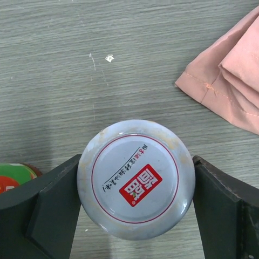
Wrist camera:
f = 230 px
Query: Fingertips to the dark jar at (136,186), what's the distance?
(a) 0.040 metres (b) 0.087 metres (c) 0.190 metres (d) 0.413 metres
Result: a
